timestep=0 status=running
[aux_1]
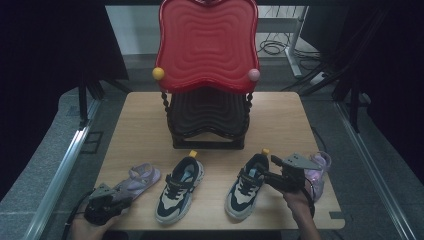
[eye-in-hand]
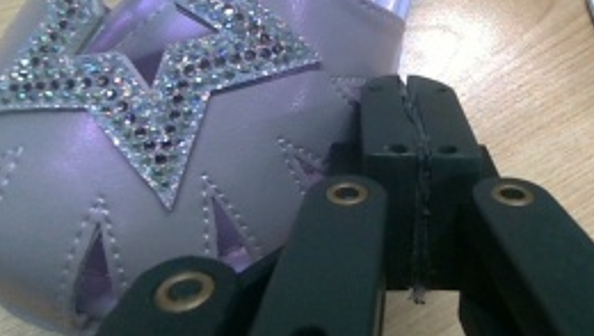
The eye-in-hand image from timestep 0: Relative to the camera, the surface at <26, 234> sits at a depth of 3.5 in.
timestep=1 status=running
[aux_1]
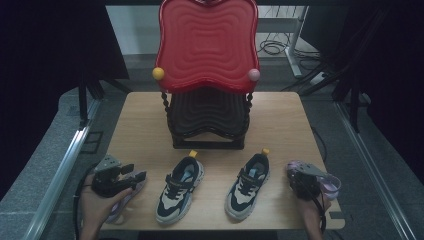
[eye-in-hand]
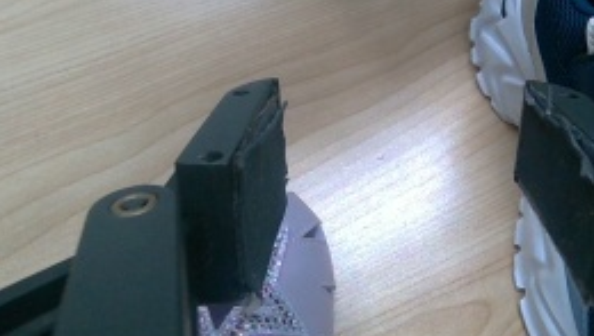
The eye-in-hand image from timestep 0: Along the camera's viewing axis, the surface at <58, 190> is 3.5 in out.
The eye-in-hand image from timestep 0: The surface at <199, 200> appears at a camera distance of 3.3 in.
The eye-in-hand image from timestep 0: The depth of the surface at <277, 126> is 3.5 in.
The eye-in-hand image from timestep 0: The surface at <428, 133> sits 3.3 in from the camera.
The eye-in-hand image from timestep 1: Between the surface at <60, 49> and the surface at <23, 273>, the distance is 4.1 in.
